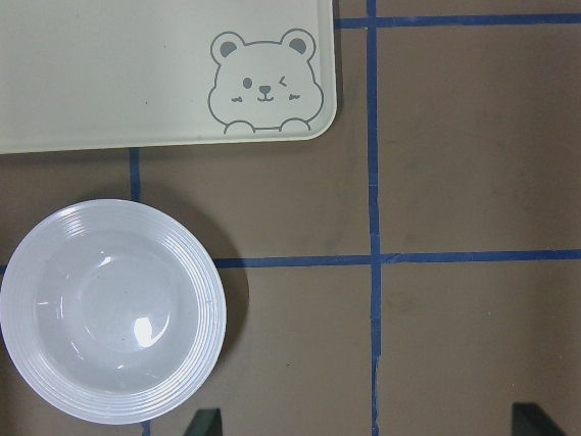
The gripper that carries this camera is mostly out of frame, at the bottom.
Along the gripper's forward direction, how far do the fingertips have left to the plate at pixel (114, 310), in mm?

329 mm

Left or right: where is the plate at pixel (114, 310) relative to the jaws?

left

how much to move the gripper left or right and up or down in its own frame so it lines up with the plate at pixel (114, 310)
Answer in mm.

235 mm to the left, then 47 mm down

